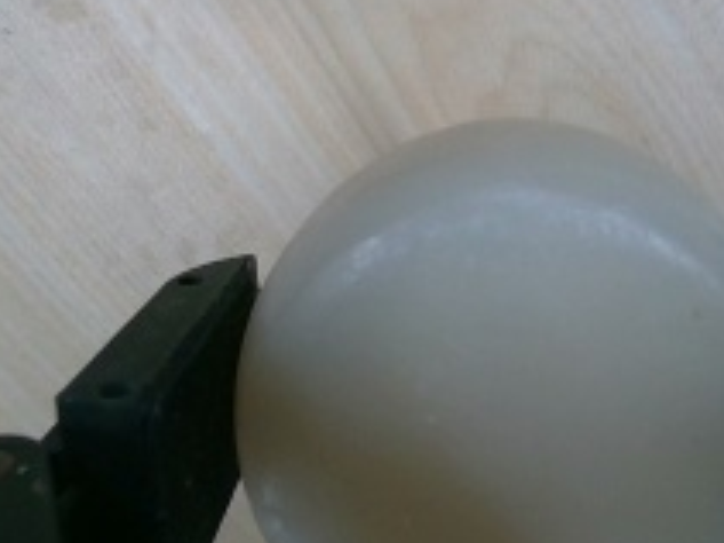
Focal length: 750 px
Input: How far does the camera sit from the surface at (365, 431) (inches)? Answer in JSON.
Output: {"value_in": 2.9}
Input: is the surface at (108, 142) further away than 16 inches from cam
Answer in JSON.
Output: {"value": false}
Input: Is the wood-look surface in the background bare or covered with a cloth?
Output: The part of the surface in view is bare.
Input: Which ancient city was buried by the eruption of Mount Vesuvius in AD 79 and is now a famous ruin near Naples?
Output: The city was Pompeii.
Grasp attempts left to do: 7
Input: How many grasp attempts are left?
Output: 7 grasp attempts
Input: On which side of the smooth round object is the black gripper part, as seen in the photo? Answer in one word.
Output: Left
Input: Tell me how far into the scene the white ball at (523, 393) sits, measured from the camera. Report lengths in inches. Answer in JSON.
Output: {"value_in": 2.8}
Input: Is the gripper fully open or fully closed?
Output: Only one of its jaws can be seen, so the photo doesn't show for sure.
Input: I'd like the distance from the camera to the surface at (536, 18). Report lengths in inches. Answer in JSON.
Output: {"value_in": 6.2}
